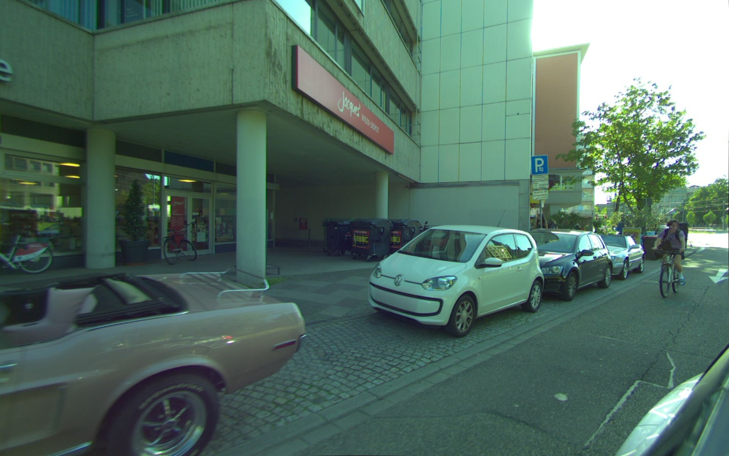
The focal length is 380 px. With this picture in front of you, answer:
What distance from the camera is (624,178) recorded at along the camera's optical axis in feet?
113

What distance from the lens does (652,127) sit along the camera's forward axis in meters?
32.6

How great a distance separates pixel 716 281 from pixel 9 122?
18131mm

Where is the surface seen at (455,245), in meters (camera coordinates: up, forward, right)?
(-0.39, 7.04, 1.79)

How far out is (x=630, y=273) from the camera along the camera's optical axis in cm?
1215

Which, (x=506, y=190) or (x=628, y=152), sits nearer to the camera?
(x=506, y=190)

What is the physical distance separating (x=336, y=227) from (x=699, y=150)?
119 ft

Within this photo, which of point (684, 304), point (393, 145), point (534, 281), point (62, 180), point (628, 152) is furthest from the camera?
point (628, 152)

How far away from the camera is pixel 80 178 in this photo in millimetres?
9884

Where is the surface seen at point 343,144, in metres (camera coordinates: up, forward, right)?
(2.33, 11.62, -0.50)

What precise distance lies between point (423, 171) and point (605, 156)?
25.3 meters

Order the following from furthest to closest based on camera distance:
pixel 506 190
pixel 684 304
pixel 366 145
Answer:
pixel 506 190 → pixel 366 145 → pixel 684 304

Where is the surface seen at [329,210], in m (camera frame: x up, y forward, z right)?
(0.80, 23.70, -1.91)

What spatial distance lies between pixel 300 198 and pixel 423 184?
323 inches

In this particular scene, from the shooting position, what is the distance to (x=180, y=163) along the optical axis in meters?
13.0

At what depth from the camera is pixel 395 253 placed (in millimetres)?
6078

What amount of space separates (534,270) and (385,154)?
9.10 meters

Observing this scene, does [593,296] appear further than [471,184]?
No

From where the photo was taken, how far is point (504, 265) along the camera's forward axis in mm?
5885

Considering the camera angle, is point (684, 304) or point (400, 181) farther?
point (400, 181)

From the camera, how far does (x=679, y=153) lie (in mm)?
33870

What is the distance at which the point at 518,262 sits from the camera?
20.3 ft

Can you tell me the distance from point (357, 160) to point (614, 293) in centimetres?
906
